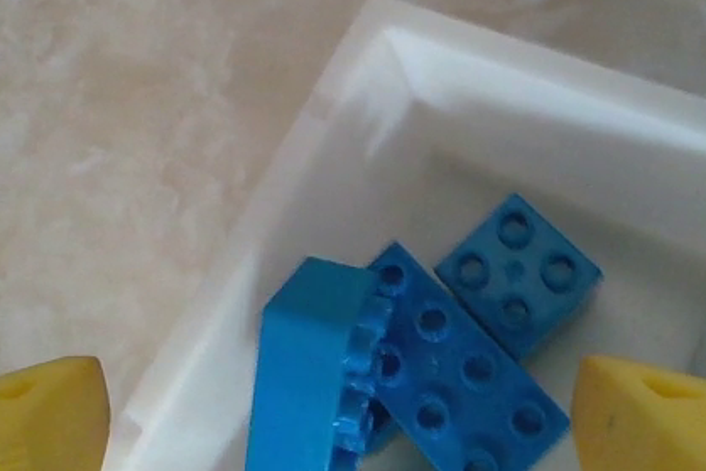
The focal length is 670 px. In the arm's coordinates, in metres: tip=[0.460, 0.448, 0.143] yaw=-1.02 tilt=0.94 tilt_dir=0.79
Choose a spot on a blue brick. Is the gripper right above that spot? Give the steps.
Blue brick: pixel (311, 387)
Where the gripper would land: (441, 420)
Offset right in the picture: about -0.023 m
Offset up in the picture: about 0.006 m
Picture right, in the arm's axes = (cos(yaw), sin(yaw)) = (cos(-1.02), sin(-1.02)) = (0.523, -0.852)
Picture up, in the arm's axes = (-sin(yaw), cos(yaw)) = (0.852, 0.523)
Move = offset right * picture right + offset up * picture up = -0.023 * (0.523, -0.852) + 0.006 * (0.852, 0.523) = (-0.007, 0.023) m
Goal = tip + move = (0.460, 0.448) + (-0.007, 0.023) = (0.453, 0.471) m
Length of the move = sqrt((-0.007)^2 + 0.023^2) = 0.024 m
Lined up (within 0.02 m)? 0.024 >= 0.02, so no
